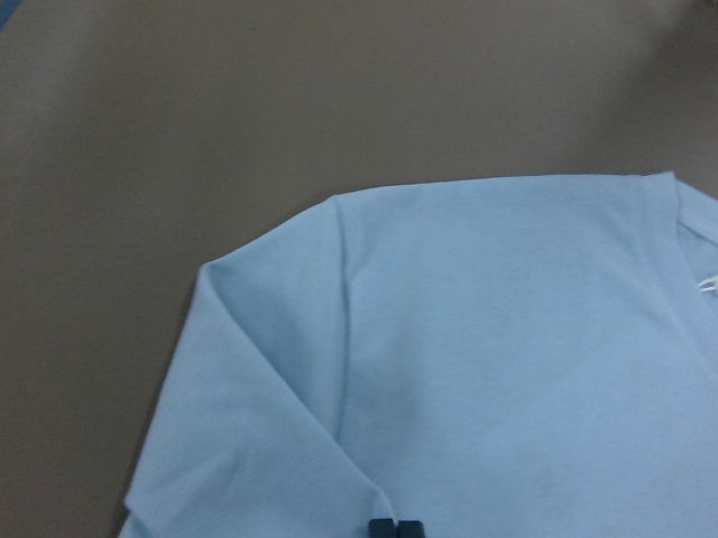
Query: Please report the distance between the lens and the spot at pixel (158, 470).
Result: roughly 0.179 m
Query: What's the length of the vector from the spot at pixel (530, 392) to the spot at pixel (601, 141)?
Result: roughly 0.136 m
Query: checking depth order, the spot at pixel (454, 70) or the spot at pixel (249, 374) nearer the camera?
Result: the spot at pixel (249, 374)
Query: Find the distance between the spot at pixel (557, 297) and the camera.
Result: roughly 0.228 m
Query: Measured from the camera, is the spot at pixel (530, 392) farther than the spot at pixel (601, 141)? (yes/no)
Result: no
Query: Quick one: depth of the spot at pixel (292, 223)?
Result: roughly 0.225 m
